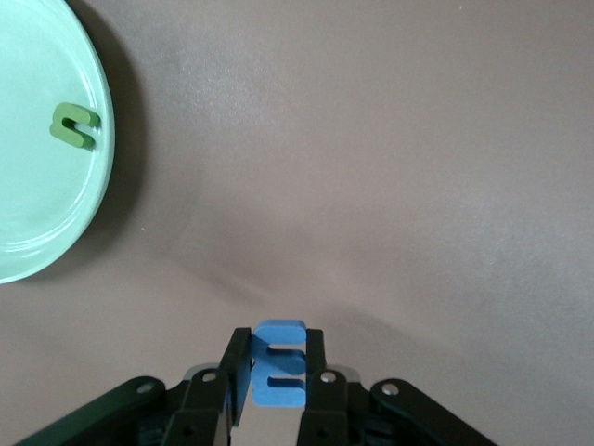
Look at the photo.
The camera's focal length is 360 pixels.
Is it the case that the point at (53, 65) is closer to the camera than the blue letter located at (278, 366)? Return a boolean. false
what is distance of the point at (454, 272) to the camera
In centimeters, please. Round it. 21 cm
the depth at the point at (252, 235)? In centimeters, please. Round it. 22 cm
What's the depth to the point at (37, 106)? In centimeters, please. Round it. 22 cm
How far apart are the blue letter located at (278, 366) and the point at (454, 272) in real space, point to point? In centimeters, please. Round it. 12 cm
